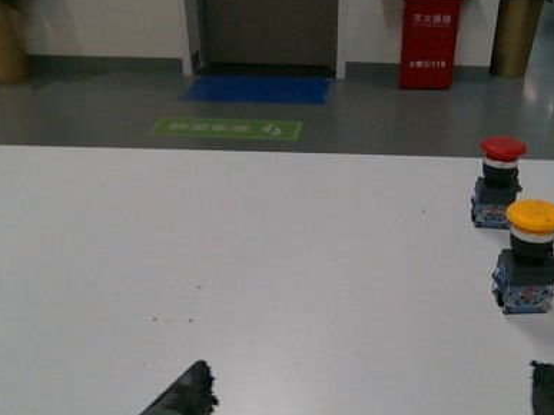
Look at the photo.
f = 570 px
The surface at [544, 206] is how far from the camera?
Approx. 0.369 m
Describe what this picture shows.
Two small devices with round, colored tops stand at the right of a white tabletop, with gripper tips at the bottom edge and a grey floor, a doorway and a red box with white writing behind.
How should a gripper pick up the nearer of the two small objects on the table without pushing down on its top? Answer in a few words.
Grip its base from the sides.
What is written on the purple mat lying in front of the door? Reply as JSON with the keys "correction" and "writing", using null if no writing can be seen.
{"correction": "The mat in front of the door is blue, not purple.", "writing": null}
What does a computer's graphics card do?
It processes and produces the images shown on the screen.
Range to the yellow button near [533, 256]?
Approx. 0.365 m
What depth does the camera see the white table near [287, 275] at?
Approx. 0.440 m
